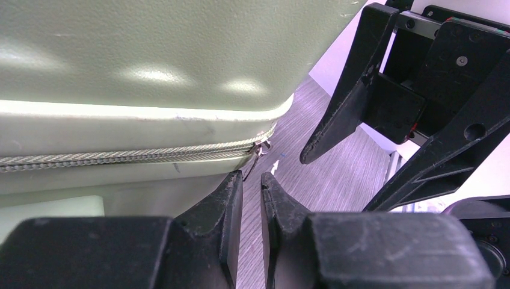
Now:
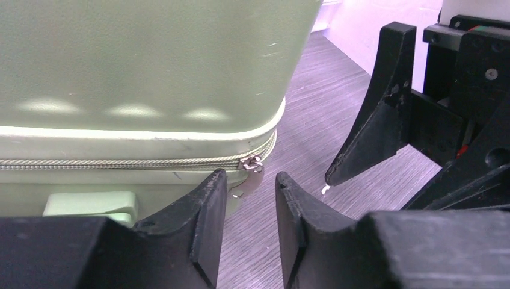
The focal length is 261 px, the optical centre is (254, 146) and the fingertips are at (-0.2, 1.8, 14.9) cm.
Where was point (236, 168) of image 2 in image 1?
[248, 153]
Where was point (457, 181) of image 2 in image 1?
[439, 153]
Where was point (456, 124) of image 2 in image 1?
[417, 104]
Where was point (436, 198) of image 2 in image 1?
[421, 169]
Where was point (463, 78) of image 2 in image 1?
[433, 63]
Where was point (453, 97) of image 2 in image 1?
[418, 80]
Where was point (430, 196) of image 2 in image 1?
[416, 168]
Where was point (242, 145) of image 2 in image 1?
[264, 126]
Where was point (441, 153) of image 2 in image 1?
[395, 130]
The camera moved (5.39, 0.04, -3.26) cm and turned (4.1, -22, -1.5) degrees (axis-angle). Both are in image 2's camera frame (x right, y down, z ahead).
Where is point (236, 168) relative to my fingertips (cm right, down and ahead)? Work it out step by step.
Match in image 1: (248, 153)
Lens distortion: small
Without the rotation = (248, 153) rotated by (-4.1, 22, 1.5) degrees = (352, 174)
Shift in x = 352 - 236 = 116 px
Pixels from centre = 352 - 254 = 98 px
Depth = (focal length * move right - pixels from centre * move ahead) / shift = (261 * 5.39 - 98 * (-3.26)) / 116 = (1406.79 - (-319.48)) / 116 = 1726.27 / 116 = 14.9 cm
Right of the camera = (x - centre x) * depth / focal length = (236 - 254) * 14.9 / 261 = -1.0 cm
Down from the camera = (y - centre y) * depth / focal length = (168 - 146) * 14.9 / 261 = 1.3 cm
Offset = (right, down, depth) - fingertips = (-1.0, 1.3, 14.9) - (-0.2, 1.8, 14.9) = (-0.8, -0.5, 0.0) cm
Is that point where the fingertips would close? yes
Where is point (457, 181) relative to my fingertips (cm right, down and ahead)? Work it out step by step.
Match in image 1: (439, 153)
Lens distortion: small
Without the rotation = (439, 153) rotated by (-4.1, 22, 1.5) degrees = (663, 190)
Shift in x = 663 - 457 = 206 px
Pixels from centre = 663 - 254 = 409 px
Depth = (focal length * move right - pixels from centre * move ahead) / shift = (261 * 5.39 - 409 * (-3.26)) / 206 = (1406.79 - (-1333.34)) / 206 = 2740.13 / 206 = 13.3 cm
Right of the camera: about 10.5 cm
Down from the camera: about 1.8 cm
Offset = (right, down, depth) - fingertips = (10.5, 1.8, 13.3) - (-0.2, 1.8, 14.9) = (10.7, 0.0, -1.6) cm
Is that point where the fingertips would close? no
